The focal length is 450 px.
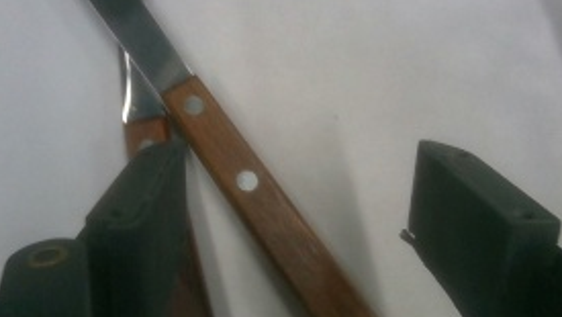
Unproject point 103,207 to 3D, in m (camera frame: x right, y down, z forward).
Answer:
(-0.029, 0.008, 0.072)

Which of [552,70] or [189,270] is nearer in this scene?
[189,270]

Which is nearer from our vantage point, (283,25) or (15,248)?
(15,248)

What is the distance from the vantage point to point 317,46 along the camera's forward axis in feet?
0.49

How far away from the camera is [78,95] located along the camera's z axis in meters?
0.14

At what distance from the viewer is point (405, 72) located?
148 millimetres

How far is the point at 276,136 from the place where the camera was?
140 mm

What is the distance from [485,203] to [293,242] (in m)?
0.06

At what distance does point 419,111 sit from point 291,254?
6.3 centimetres

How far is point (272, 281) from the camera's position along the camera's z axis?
130 millimetres

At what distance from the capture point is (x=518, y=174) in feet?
0.47

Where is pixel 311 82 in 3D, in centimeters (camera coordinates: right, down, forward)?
(1.0, -2.5, 14.5)

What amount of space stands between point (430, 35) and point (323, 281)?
89 mm

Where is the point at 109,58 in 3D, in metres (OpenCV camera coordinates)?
(-0.057, -0.033, 0.143)

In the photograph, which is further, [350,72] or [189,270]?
[350,72]

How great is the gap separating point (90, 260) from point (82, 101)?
87mm

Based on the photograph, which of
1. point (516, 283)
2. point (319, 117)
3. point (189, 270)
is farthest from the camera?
point (319, 117)

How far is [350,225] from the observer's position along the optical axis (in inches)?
5.33

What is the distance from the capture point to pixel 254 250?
0.13 meters

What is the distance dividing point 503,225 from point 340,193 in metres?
0.07

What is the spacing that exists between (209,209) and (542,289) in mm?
88

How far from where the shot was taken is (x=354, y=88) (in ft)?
0.48

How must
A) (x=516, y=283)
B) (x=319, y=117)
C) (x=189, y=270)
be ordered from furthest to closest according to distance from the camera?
(x=319, y=117) > (x=189, y=270) > (x=516, y=283)
